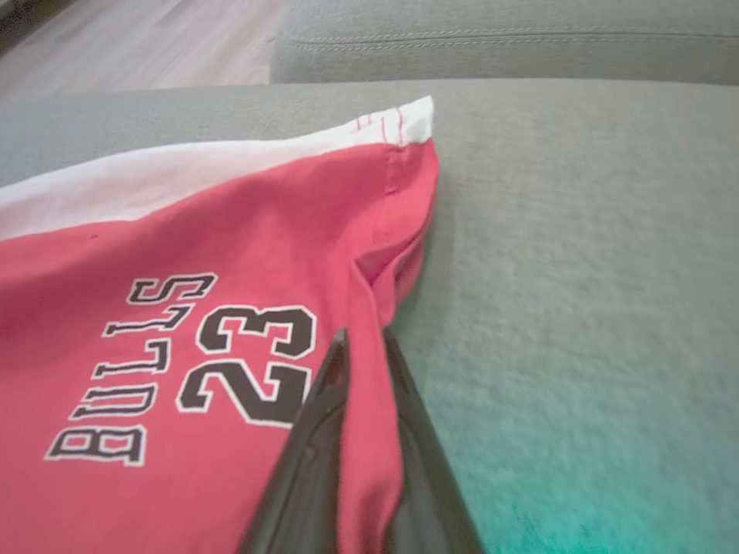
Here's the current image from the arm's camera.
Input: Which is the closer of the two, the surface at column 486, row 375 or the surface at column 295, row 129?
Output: The surface at column 486, row 375.
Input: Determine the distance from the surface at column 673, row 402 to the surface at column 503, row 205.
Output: 7.3 centimeters.
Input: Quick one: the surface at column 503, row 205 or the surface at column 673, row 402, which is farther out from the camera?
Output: The surface at column 503, row 205.
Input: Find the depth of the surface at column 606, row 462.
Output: 7.8 centimeters.
